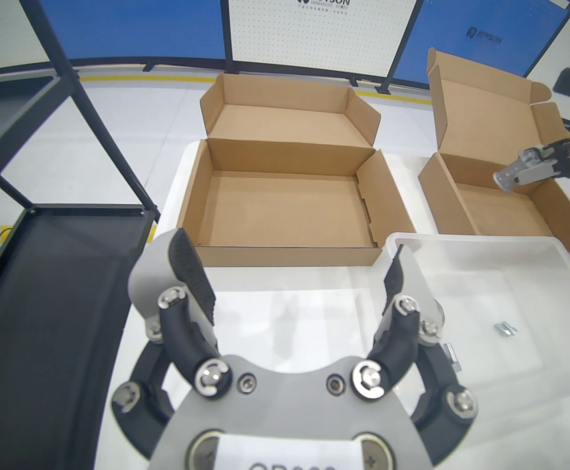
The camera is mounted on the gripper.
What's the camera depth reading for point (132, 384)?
Roughly 2.7 inches from the viewpoint.
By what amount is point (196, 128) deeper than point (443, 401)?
54.2 inches behind.
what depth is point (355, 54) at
I'd estimate 63.2 inches.
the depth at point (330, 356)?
About 10.6 inches from the camera.
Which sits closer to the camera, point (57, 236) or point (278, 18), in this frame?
Point (57, 236), I think.
